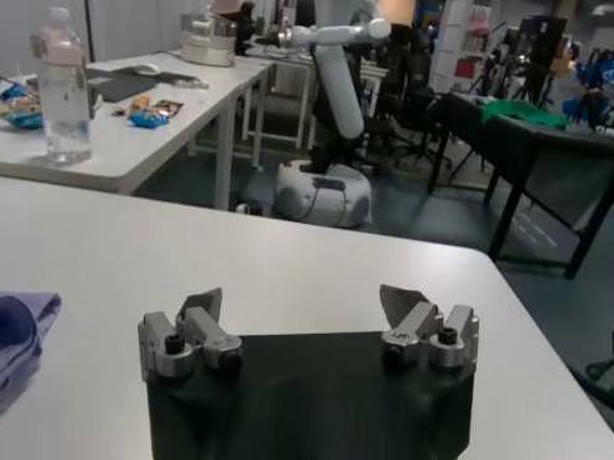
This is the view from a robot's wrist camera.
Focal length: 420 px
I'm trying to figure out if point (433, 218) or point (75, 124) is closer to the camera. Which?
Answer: point (75, 124)
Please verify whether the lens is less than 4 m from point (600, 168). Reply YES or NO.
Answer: YES
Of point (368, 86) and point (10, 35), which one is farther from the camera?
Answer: point (368, 86)
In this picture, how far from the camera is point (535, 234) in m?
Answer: 2.76
